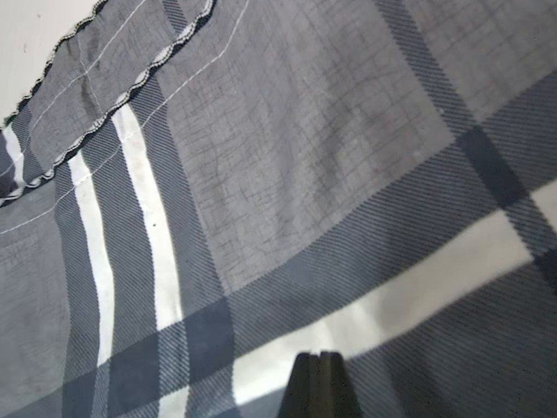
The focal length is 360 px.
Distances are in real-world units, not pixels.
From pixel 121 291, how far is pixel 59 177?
7.6 cm

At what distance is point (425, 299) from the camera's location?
106mm

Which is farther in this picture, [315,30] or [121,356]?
[121,356]

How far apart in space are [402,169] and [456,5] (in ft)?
0.147

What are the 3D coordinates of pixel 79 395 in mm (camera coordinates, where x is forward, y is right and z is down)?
(187, -90, 78)

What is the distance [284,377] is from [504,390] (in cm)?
6.7

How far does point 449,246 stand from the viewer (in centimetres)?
10.2

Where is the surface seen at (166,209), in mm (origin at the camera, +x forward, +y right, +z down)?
(158, -46, -1)

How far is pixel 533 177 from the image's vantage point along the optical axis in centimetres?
8.9

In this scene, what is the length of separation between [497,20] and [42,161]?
22.9cm

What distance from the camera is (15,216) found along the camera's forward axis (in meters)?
0.227

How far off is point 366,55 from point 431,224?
50 mm

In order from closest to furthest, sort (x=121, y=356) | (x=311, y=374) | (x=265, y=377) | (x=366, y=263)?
(x=311, y=374), (x=366, y=263), (x=265, y=377), (x=121, y=356)

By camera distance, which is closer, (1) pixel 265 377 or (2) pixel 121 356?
(1) pixel 265 377

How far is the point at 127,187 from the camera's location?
0.173 m

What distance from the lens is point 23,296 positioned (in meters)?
0.220

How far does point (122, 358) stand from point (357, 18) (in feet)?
0.521

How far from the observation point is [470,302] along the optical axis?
0.100 meters

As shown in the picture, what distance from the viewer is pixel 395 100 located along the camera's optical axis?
102 mm

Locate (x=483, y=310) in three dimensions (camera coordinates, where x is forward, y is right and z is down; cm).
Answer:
(9.9, 5.6, 2.6)

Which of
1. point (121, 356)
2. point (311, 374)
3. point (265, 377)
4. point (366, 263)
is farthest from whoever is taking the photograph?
point (121, 356)

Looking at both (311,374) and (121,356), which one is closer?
(311,374)

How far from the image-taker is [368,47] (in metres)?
0.103
